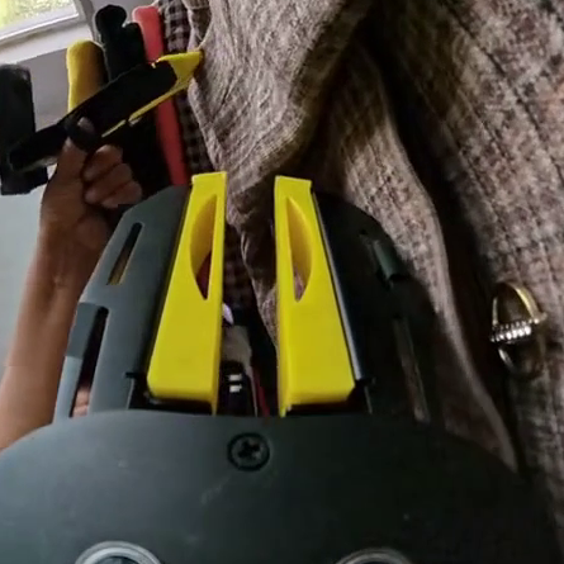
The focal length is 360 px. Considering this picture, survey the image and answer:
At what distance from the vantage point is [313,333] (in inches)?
3.04

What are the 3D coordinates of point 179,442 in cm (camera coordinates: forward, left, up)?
(5.3, 1.5, -2.6)

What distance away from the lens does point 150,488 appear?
0.157 feet

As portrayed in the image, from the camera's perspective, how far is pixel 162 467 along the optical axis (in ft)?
0.165

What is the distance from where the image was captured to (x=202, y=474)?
5.0 centimetres

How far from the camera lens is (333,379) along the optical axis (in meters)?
0.071

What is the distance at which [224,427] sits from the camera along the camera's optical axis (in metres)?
0.056

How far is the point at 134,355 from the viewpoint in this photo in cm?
6.9

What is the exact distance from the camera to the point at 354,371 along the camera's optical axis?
7.2 centimetres

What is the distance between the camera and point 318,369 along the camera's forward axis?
7.2 cm

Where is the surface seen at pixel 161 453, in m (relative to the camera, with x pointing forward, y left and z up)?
(0.052, 0.017, -0.027)
